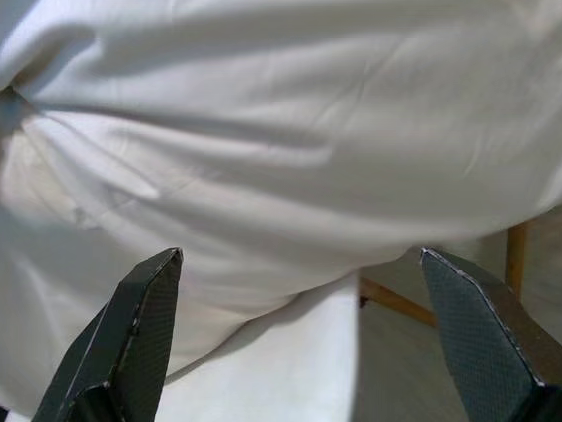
farther of the spot at (47, 418) and the spot at (205, 203): spot at (205, 203)
the spot at (26, 136) depth (from camera) (centimetres): 24
the spot at (179, 266) or the spot at (118, 413) in front: spot at (118, 413)
camera range to the spot at (281, 345) (centimetres): 32
viewer distance to the spot at (24, 169) (centimetres): 24
the spot at (47, 418) → the spot at (26, 136) length (centimetres): 23
